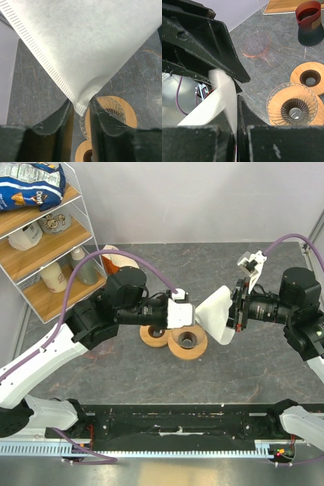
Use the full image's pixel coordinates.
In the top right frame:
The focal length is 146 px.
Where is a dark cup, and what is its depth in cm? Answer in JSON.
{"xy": [309, 23], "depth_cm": 44.8}
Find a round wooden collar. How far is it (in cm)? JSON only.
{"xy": [320, 112], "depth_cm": 29.5}
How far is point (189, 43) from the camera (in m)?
0.132
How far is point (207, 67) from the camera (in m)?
0.168
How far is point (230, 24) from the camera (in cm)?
83.2
